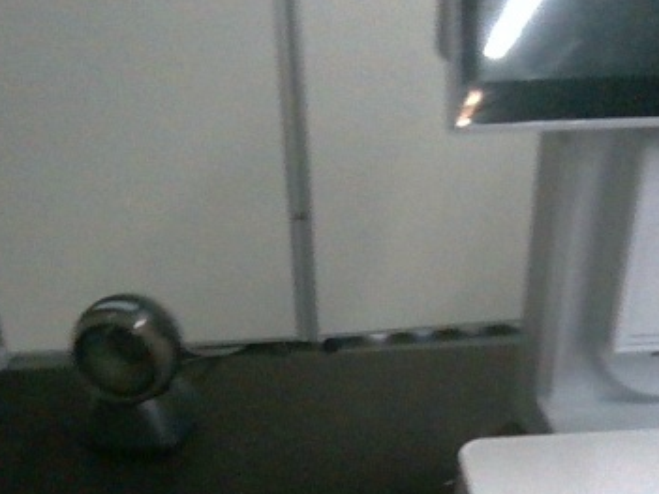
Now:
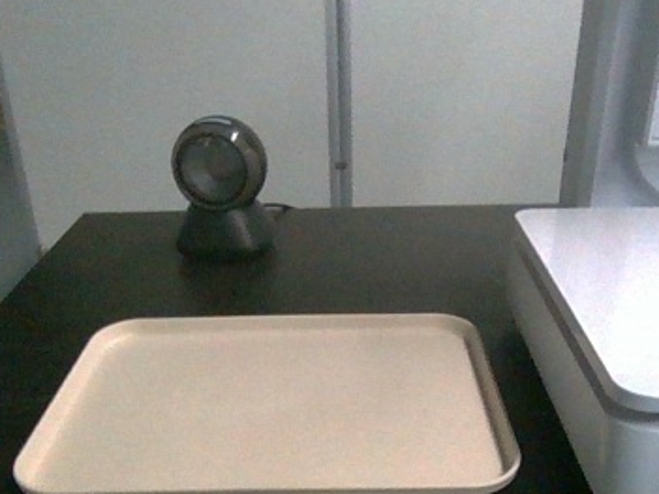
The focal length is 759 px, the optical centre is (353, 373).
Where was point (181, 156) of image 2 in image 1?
[82, 346]
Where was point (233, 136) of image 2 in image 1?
[139, 323]
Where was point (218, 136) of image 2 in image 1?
[119, 327]
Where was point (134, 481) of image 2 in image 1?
out of view
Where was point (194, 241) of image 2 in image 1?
[104, 435]
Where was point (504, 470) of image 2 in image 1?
out of view
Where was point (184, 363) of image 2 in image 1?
out of view
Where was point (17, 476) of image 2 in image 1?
out of view
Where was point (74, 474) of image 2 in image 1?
out of view
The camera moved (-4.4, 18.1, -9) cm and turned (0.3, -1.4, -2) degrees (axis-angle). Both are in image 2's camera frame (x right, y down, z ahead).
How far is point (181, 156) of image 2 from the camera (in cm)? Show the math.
Same point in image 1: (82, 346)
Lens distortion: small
With the camera's turn undone = (82, 346) rotated by (-0.3, 1.4, 2) degrees = (104, 341)
Parallax in y = 341 - 156 = 185 px
Pixels from centre = 341 - 373 = -32 px
Depth = (focal length · move down - pixels from centre · move ahead) / parallax = (759 · 18.1 - (-32) · (-9)) / 185 = (13737.9 - 288) / 185 = 13449.9 / 185 = 72.7 cm
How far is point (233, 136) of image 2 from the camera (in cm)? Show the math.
Same point in image 1: (139, 323)
Lens distortion: small
With the camera's turn undone = (139, 323) rotated by (-0.3, 1.4, 2) degrees = (161, 320)
Parallax in y = 320 - 136 = 184 px
Pixels from centre = 320 - 373 = -53 px
Depth = (focal length · move down - pixels from centre · move ahead) / parallax = (759 · 18.1 - (-53) · (-9)) / 184 = (13737.9 - 477) / 184 = 13260.9 / 184 = 72.1 cm
